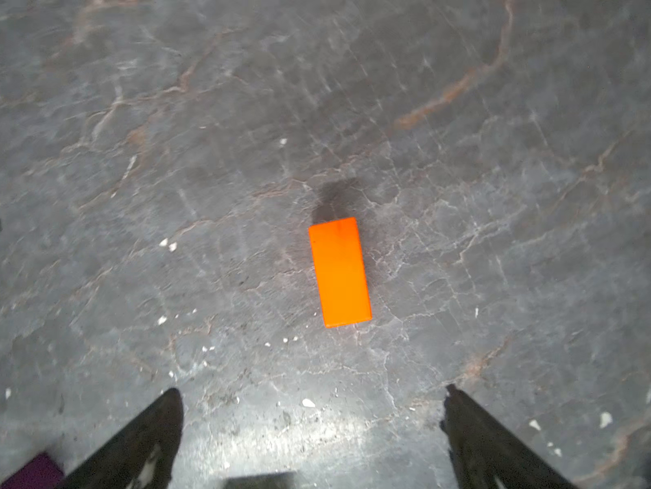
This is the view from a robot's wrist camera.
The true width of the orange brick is 3.0 cm.
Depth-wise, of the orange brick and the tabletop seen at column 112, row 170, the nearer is the orange brick.
